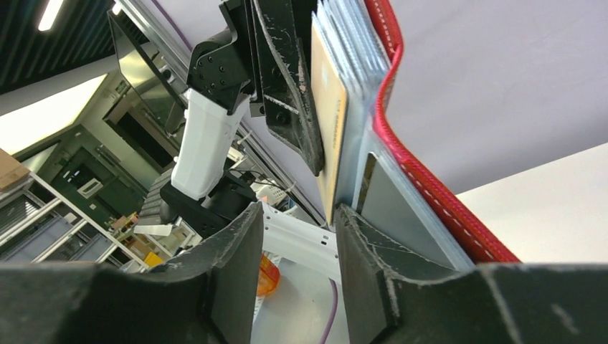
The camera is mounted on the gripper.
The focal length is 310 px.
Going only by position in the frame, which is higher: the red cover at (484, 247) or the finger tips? The finger tips are higher in the frame.
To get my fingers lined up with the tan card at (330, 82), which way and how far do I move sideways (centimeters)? Maybe 1.2 cm right.
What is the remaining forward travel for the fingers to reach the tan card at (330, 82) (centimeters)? Close to 1.7 cm.
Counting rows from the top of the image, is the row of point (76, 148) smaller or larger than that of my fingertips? The row number is smaller for point (76, 148).
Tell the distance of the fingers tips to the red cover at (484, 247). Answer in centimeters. 8.4 cm.
